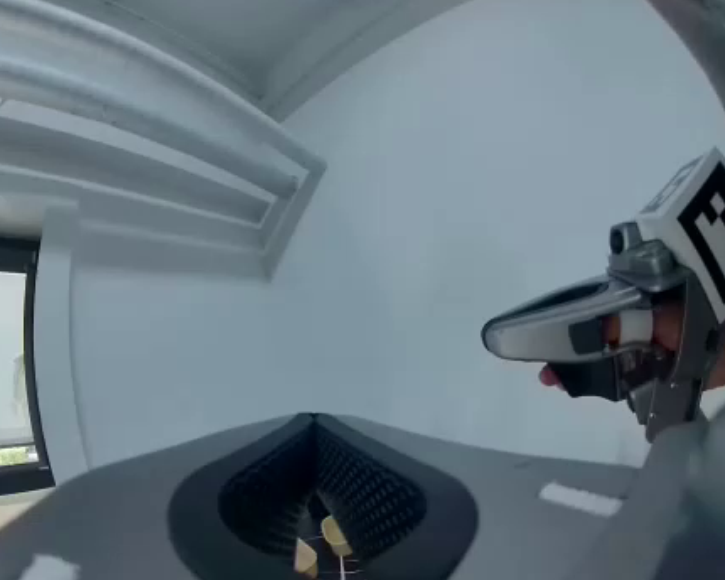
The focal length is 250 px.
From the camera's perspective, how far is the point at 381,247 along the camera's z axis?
0.968 metres

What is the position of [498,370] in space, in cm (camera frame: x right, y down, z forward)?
(44.2, 25.3, 78.3)

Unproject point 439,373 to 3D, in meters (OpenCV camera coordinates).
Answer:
(0.275, 0.291, 0.881)

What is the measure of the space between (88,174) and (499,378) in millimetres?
1587

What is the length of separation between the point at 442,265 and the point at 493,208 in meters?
0.245

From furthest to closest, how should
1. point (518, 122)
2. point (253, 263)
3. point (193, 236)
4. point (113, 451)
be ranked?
1. point (253, 263)
2. point (193, 236)
3. point (518, 122)
4. point (113, 451)

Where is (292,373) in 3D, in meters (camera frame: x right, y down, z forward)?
(-0.339, 0.421, 1.199)

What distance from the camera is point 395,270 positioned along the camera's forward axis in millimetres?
947

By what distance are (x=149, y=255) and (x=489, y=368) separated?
4.149ft

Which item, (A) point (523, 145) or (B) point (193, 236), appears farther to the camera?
(B) point (193, 236)

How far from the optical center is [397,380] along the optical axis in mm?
957

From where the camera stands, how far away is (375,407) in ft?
3.284

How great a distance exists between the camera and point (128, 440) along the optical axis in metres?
0.526

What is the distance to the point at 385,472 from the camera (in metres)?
0.068

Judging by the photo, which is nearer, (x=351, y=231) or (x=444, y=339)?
(x=444, y=339)

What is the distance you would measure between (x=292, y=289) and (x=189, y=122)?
83.8 centimetres

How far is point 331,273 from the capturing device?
108.7 centimetres

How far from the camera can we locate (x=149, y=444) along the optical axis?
0.580m

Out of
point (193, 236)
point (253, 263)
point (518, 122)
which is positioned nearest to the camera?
point (518, 122)

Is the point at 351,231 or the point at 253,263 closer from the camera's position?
the point at 351,231

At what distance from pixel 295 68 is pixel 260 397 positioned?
1789mm

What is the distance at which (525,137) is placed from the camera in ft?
2.299

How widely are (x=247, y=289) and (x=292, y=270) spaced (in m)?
0.241
